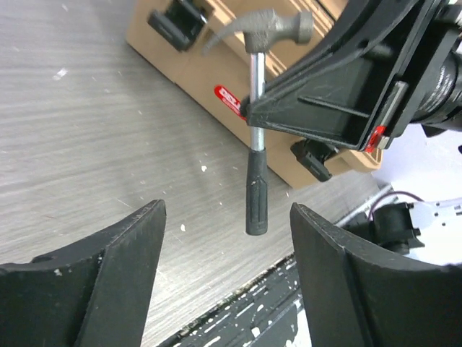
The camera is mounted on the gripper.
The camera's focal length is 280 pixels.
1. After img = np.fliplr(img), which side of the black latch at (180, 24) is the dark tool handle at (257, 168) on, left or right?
left
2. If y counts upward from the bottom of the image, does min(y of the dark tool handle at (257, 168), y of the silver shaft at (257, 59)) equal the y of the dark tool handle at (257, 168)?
yes
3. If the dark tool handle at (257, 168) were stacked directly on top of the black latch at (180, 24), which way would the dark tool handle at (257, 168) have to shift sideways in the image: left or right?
left
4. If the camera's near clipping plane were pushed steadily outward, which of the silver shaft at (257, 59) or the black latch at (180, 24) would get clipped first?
the silver shaft
